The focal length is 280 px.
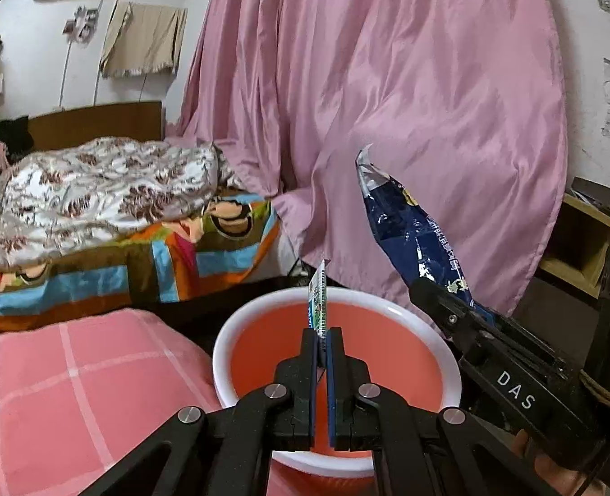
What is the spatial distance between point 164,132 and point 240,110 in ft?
4.19

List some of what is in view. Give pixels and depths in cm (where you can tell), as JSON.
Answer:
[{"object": "pink checked cloth", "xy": [69, 389]}, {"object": "thin flat packet", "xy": [318, 297], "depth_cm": 14.0}, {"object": "orange bin", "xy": [272, 317], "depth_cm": 36.5}, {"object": "wrapper", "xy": [407, 231], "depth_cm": 18.6}, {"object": "pink curtain", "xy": [407, 96], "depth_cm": 54.2}]

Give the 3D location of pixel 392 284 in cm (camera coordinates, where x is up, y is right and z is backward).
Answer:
(-8.0, 19.2, -58.3)

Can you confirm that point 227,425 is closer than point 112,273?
Yes

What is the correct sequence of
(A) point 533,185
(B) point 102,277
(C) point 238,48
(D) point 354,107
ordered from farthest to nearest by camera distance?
1. (C) point 238,48
2. (D) point 354,107
3. (B) point 102,277
4. (A) point 533,185

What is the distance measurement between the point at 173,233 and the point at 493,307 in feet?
2.38

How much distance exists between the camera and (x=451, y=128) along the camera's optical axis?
454mm

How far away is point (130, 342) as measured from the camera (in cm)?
23.4

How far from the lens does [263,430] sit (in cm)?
5.9

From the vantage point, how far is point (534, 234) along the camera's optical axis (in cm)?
35.7

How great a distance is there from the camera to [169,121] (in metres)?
2.15

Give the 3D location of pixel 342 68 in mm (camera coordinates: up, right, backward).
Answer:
(583, 113, -753)

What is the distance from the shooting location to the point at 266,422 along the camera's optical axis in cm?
6.4

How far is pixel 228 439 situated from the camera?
0.06 metres

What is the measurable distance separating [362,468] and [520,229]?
44.4cm

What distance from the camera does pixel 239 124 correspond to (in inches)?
54.89

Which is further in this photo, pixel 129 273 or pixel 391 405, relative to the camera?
pixel 129 273

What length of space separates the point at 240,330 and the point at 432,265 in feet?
0.76
